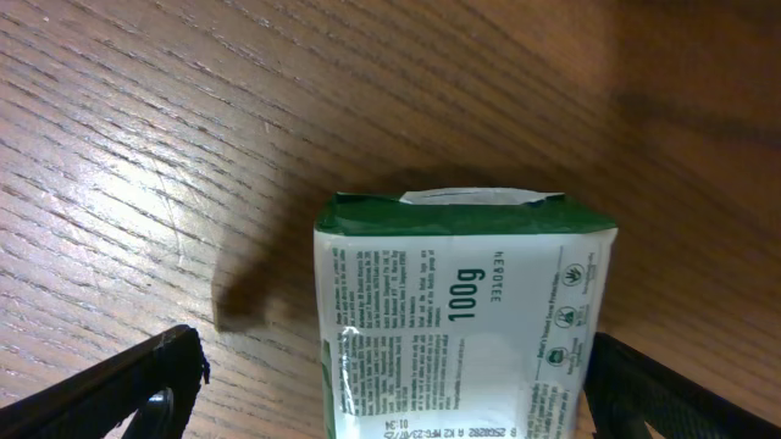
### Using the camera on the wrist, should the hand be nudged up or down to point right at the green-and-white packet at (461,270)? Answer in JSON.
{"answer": "up"}

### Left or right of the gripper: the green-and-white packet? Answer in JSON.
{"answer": "right"}

